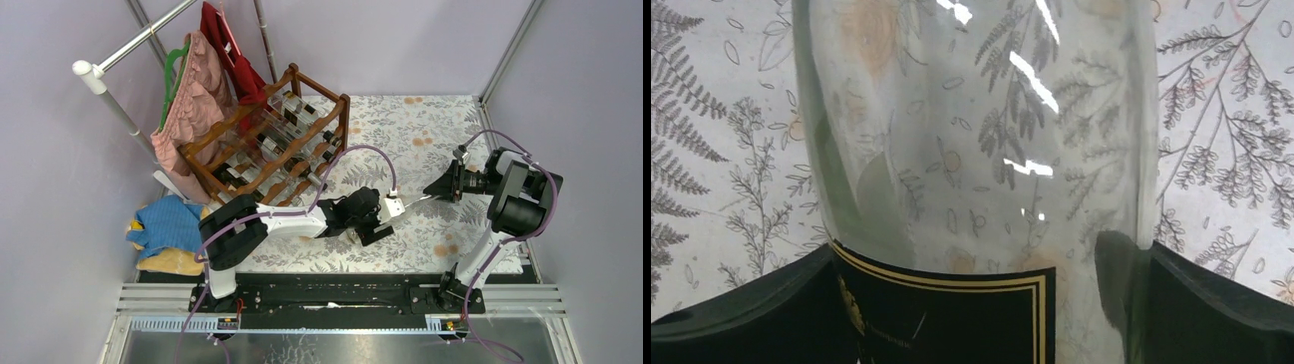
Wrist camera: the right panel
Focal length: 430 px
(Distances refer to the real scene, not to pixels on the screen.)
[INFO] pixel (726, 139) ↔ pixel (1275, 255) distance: 24.9 centimetres
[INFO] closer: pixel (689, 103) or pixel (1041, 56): Pixel (1041, 56)
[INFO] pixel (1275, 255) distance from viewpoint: 16.2 centimetres
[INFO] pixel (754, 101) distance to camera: 20.9 centimetres
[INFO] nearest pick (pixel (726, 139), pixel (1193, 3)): Pixel (1193, 3)
